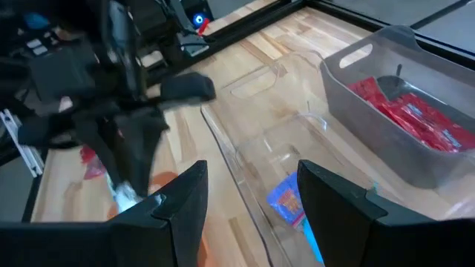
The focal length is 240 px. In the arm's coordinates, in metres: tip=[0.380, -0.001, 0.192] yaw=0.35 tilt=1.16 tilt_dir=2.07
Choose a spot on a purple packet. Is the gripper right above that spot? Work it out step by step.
Purple packet: at (284, 201)
Spot straight below the gripper: below the picture
Gap right in the picture ≈ -0.012 m
Gap up in the picture ≈ 0.080 m
Picture right, in the arm's axes = (cos(yaw), sin(yaw)) = (cos(0.35), sin(0.35)) = (0.939, 0.343)
Picture up, in the arm's axes = (-sin(yaw), cos(yaw)) = (-0.343, 0.939)
Move = gap right × picture right + gap up × picture up = -0.012 × (0.939, 0.343) + 0.080 × (-0.343, 0.939) = (-0.039, 0.071) m
Goal = tip + move = (0.380, -0.001) + (-0.039, 0.071) = (0.341, 0.070) m
Length of the move = √((-0.039)² + 0.071²) = 0.081 m
Lined up (within 0.02 m)? 0.081 ≥ 0.02, so no
